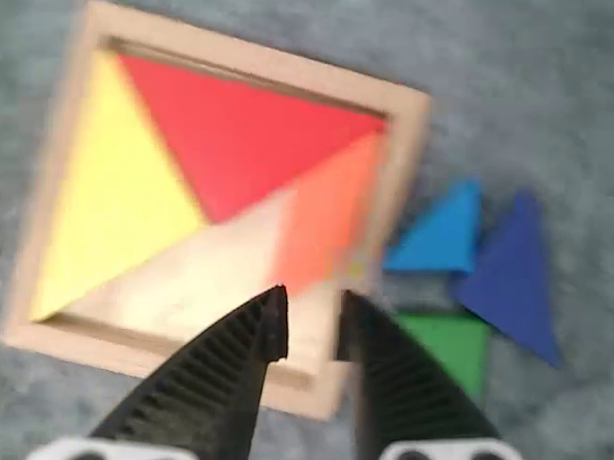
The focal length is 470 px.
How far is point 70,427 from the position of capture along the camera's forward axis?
0.576ft

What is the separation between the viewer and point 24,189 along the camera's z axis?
0.556ft

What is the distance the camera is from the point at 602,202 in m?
0.169

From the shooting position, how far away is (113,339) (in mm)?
165

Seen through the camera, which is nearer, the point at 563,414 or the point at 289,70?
the point at 289,70

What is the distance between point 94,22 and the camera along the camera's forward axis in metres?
0.156

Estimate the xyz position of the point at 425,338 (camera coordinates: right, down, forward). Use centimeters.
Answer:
(4.2, 3.8, 16.7)

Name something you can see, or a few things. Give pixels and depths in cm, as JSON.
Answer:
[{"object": "tray", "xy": [243, 52], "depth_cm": 15.5}]

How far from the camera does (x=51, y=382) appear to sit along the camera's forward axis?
174 millimetres

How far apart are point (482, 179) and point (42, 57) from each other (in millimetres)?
161

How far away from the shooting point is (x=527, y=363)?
6.90 inches

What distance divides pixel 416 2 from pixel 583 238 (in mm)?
103

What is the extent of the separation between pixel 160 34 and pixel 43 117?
0.173 feet

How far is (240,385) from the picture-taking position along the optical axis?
0.304ft

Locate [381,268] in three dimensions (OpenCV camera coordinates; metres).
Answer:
(0.027, 0.014, 0.167)

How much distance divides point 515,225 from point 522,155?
2.6 cm
